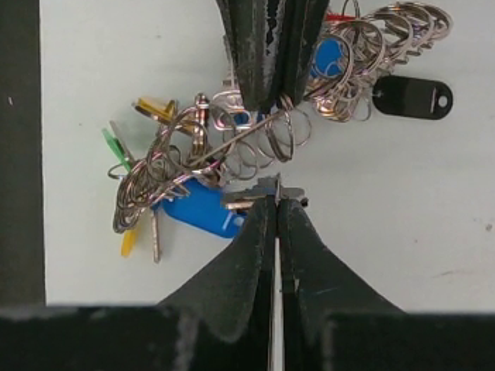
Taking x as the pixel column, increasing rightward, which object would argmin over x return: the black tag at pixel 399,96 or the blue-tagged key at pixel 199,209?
The blue-tagged key

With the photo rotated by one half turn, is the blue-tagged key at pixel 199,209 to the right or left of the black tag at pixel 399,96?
Right

